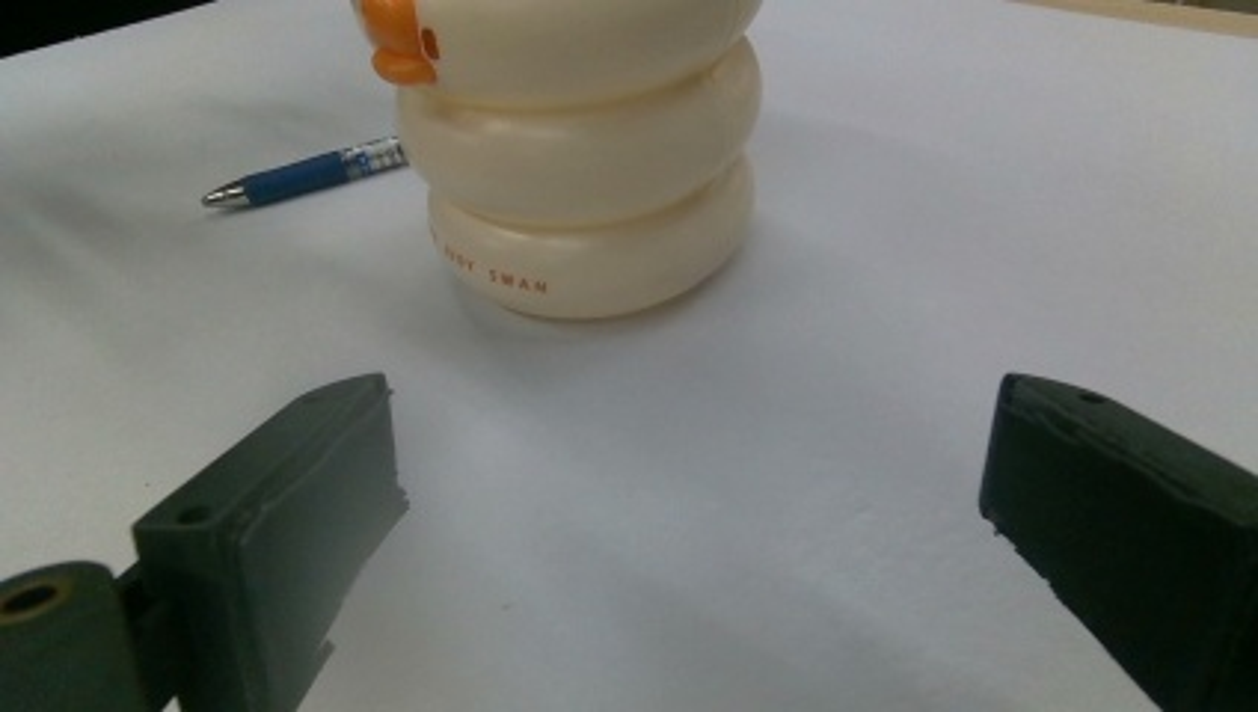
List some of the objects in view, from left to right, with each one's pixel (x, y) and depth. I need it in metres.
blue pen: [327, 170], 0.253 m
cream swan lamp: [577, 158], 0.147 m

